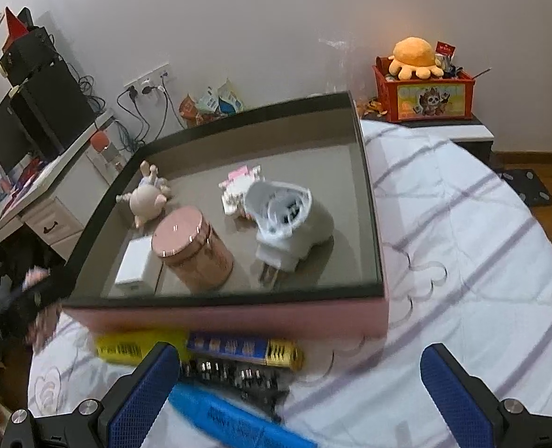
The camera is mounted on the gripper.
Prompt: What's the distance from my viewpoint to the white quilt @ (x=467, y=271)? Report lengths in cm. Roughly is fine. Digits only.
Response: 17

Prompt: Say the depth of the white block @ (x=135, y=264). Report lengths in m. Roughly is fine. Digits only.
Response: 0.24

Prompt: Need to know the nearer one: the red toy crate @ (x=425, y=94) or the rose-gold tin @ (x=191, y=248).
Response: rose-gold tin

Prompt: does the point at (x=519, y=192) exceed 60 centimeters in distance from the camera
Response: Yes.

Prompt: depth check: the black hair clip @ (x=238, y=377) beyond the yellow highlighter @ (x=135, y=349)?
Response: No.

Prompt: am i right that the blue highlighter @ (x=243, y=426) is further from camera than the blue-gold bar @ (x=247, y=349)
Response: No.

